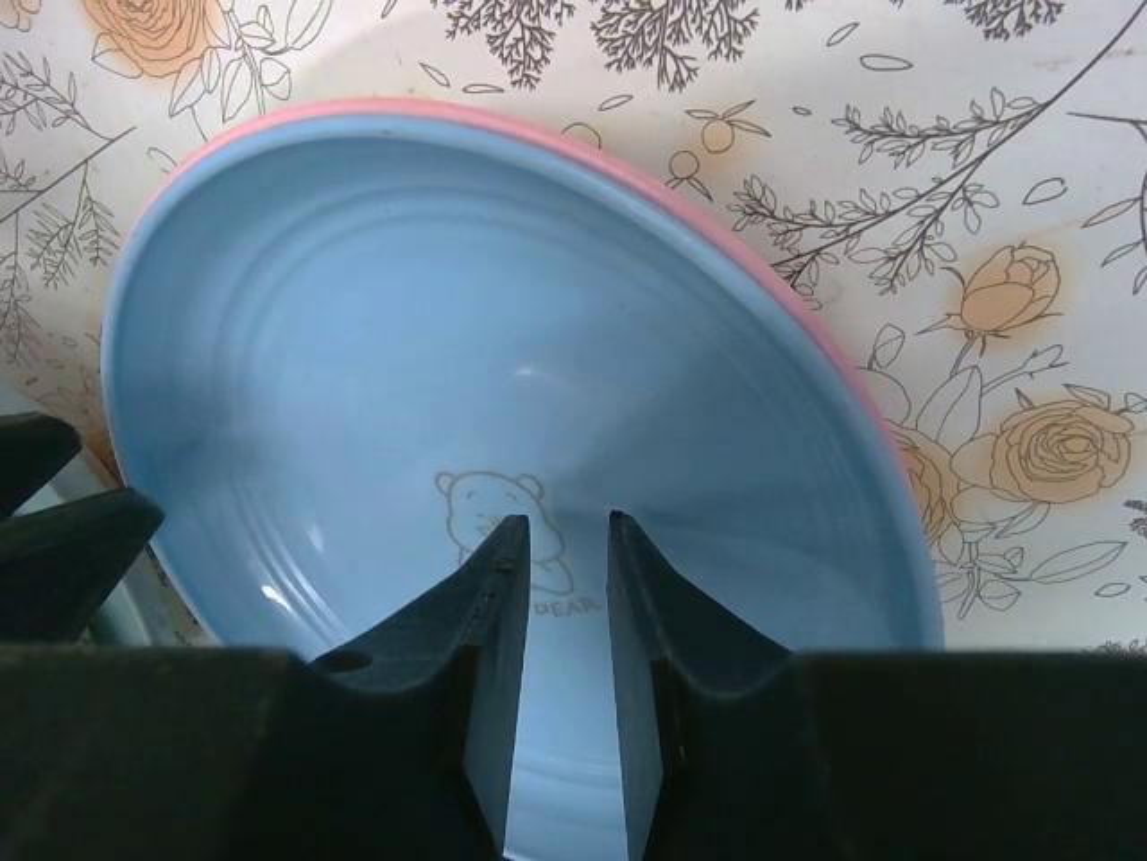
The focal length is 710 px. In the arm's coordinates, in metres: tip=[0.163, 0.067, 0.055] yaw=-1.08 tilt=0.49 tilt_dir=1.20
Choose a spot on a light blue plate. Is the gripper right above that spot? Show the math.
Light blue plate: at (391, 332)
Where the gripper would land: (585, 500)
Gap right in the picture ≈ -0.045 m
Gap up in the picture ≈ 0.035 m
Picture right, in the arm's axes = (cos(yaw), sin(yaw)) = (cos(-1.08), sin(-1.08)) = (0.471, -0.882)
Picture up, in the arm's axes = (-sin(yaw), cos(yaw)) = (0.882, 0.471)
Move = gap right × picture right + gap up × picture up = -0.045 × (0.471, -0.882) + 0.035 × (0.882, 0.471) = (0.010, 0.056) m
Goal = tip + move = (0.163, 0.067) + (0.010, 0.056) = (0.173, 0.123) m
Distance to move = √(0.010² + 0.056²) = 0.057 m
Lined up (within 0.02 m)? 0.057 ≥ 0.02, so no
